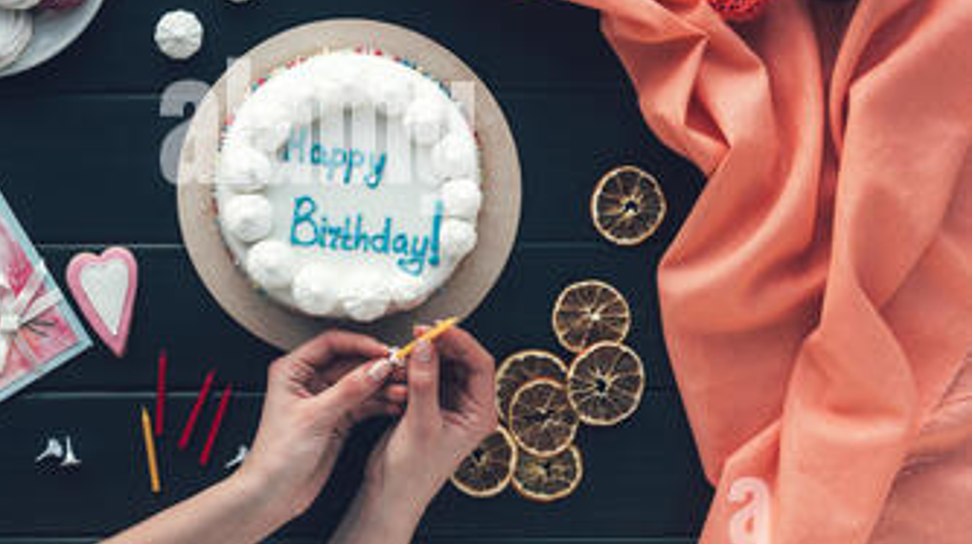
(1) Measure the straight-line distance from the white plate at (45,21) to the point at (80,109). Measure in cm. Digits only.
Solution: 7
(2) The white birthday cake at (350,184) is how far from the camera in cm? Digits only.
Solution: 97
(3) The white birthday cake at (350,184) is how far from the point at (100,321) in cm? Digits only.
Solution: 20
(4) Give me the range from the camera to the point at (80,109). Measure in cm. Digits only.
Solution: 101
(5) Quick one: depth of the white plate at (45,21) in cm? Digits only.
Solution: 98
